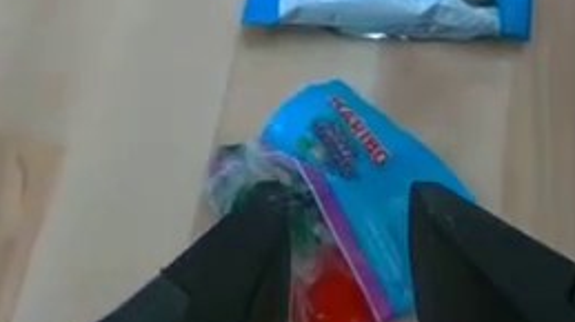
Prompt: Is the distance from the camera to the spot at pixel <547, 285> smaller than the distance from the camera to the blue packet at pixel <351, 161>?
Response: yes

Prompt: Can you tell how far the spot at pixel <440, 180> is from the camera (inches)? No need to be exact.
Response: 9in

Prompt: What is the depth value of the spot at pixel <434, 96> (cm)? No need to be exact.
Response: 23cm

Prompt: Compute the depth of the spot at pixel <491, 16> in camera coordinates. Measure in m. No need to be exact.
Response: 0.23m

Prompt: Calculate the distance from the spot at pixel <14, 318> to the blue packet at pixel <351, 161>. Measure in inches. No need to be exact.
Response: 4in

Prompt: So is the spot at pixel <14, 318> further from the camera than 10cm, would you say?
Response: yes

